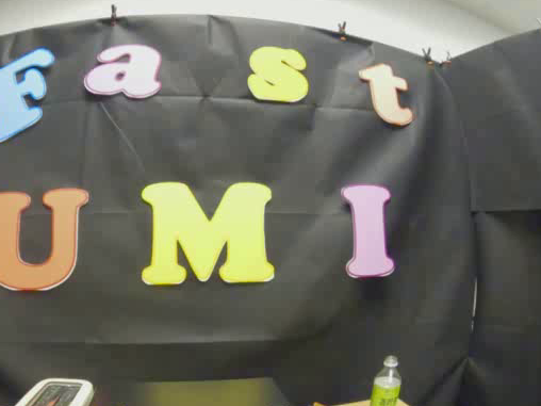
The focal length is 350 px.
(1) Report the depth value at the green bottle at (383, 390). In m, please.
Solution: 0.61
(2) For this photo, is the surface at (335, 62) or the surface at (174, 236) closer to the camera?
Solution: surface at (174, 236)
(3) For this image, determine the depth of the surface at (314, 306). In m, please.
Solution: 0.93
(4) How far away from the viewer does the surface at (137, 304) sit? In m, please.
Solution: 0.82
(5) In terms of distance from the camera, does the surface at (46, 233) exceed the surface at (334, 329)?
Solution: No
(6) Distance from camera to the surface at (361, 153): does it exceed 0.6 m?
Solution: Yes
